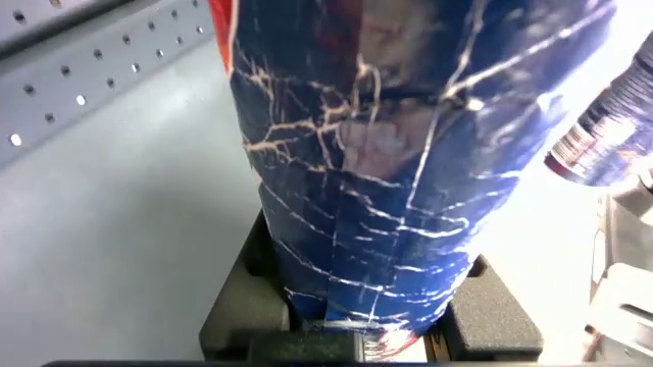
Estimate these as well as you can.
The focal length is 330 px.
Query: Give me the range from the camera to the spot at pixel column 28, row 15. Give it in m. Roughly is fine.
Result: 0.21 m
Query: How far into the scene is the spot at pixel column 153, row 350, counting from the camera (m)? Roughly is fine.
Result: 0.17 m
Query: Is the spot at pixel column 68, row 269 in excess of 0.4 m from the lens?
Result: no
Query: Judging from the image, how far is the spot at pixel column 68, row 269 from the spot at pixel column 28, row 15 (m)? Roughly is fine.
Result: 0.17 m
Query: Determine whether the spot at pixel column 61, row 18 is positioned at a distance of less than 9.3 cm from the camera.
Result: no
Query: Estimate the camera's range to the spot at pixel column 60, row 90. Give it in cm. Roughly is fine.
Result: 23 cm
